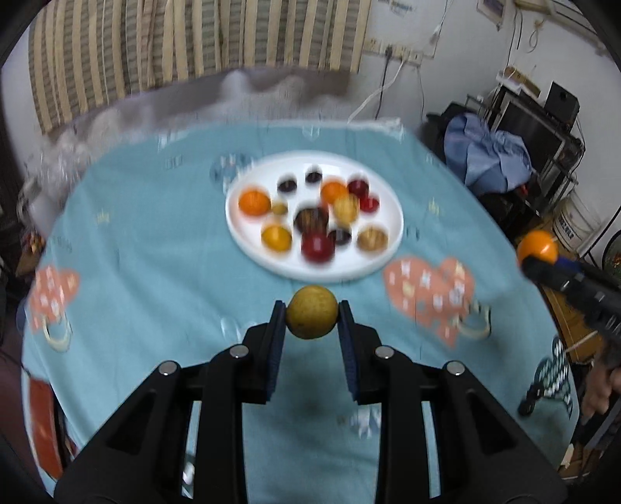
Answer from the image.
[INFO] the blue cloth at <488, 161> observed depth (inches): 29.8
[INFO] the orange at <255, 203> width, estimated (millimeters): 45
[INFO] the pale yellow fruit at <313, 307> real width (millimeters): 25
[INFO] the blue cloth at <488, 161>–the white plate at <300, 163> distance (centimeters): 87.5
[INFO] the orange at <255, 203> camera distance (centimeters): 31.2
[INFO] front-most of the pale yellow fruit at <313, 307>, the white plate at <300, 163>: pale yellow fruit
